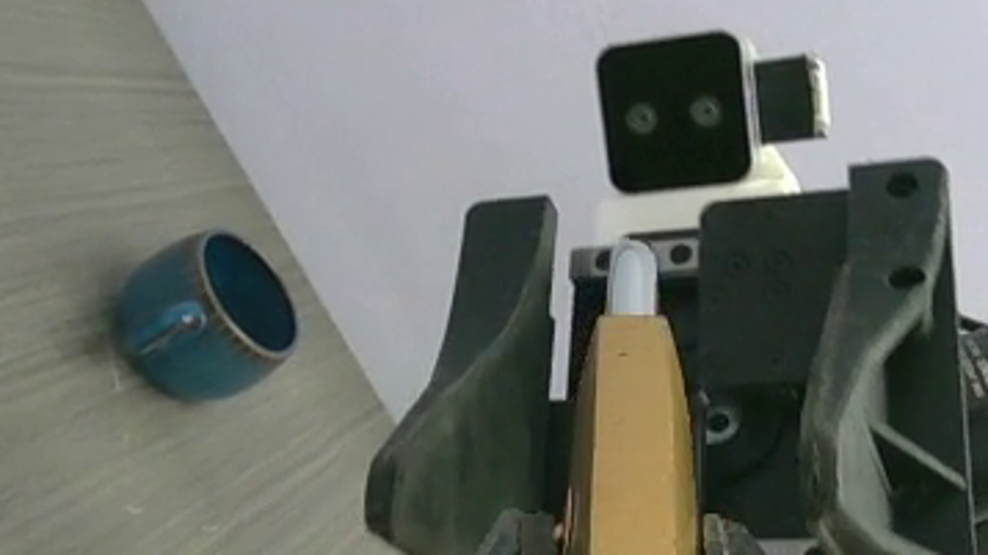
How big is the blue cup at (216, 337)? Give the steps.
Actual size ≈ 8.2 cm
Opposite edges: (159, 252), (248, 385)
Size in the image = √((248 − 159)² + (385 − 252)²) = 160 px
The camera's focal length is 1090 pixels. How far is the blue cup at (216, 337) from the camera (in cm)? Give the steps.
Depth = focal length × actual size / size in the image = 1090 × 8.2 / 160 = 55.9 cm
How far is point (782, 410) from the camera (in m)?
0.241
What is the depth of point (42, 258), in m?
0.544
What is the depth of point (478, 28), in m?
0.757
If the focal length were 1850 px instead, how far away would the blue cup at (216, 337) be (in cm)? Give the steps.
Depth = focal length × actual size / size in the image = 1850 × 8.2 / 160 = 94.8 cm
